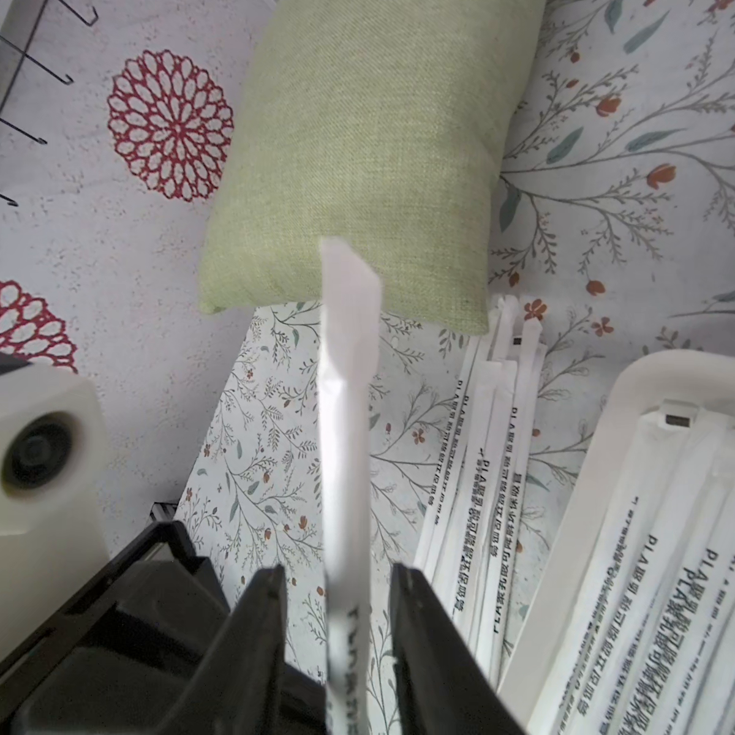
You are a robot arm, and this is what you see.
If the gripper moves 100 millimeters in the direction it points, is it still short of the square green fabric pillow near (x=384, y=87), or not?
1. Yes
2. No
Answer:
1
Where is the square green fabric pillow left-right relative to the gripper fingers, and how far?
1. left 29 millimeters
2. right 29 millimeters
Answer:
2
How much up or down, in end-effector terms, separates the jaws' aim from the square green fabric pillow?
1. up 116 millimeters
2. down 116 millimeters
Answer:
1
